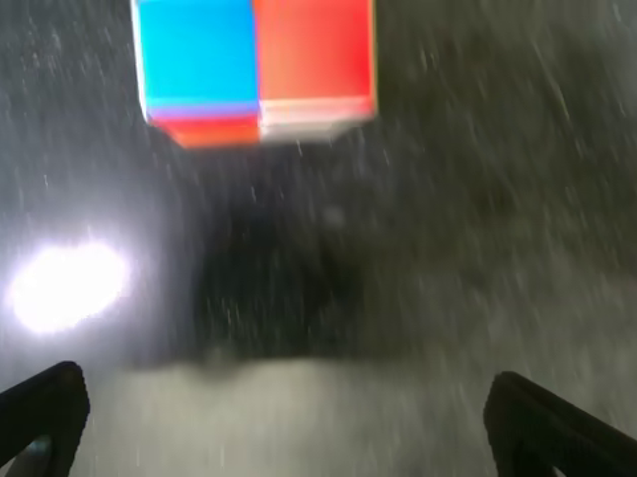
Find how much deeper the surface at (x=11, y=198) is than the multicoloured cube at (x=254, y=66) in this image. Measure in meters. About 0.040 metres.
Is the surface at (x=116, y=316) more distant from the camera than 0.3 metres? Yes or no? No.
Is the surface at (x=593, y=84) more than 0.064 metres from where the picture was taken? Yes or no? Yes.
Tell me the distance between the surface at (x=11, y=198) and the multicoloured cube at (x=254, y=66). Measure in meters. About 0.095 metres.
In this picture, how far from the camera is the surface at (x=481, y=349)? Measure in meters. About 0.156 metres.
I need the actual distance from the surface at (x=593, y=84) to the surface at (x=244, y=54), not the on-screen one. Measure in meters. About 0.129 metres.
